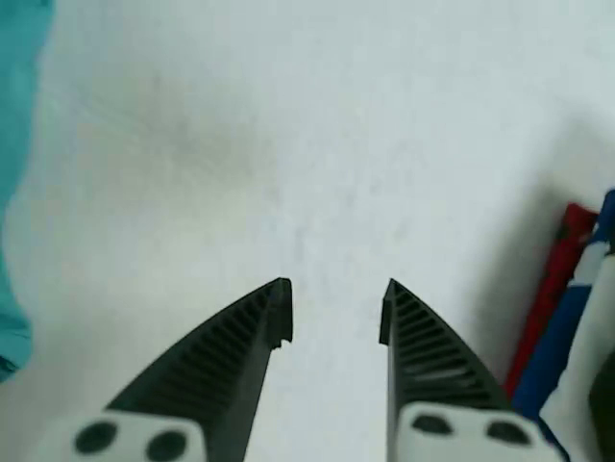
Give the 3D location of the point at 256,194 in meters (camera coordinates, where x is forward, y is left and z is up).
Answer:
(0.209, 0.029, 0.018)

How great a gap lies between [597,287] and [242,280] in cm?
15.6

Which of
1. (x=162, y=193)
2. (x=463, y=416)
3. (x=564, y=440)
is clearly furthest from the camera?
(x=162, y=193)

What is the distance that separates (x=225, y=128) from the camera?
0.683 ft

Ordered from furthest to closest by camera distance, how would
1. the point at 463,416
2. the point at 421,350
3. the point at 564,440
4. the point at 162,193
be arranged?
the point at 162,193, the point at 564,440, the point at 421,350, the point at 463,416

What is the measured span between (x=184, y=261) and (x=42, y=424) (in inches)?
3.83

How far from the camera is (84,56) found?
20.2cm

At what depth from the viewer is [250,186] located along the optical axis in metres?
0.208

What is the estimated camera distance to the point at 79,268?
0.656 ft

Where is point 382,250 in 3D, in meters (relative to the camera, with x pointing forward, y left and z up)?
(0.214, -0.033, -0.010)

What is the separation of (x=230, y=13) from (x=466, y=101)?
0.410 feet

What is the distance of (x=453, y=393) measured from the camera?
8.4cm

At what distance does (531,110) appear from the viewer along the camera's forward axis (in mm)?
225

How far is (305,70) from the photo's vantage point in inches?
8.40

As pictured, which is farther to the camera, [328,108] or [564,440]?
[328,108]

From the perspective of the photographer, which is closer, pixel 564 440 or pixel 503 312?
pixel 564 440

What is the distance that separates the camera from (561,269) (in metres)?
0.211

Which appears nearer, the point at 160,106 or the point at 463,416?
the point at 463,416

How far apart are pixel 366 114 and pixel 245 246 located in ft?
0.291

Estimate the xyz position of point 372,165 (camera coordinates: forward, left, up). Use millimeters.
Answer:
(215, -28, 33)

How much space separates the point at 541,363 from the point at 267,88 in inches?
7.07

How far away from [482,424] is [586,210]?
0.594 ft

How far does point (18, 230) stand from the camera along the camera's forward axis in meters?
0.198
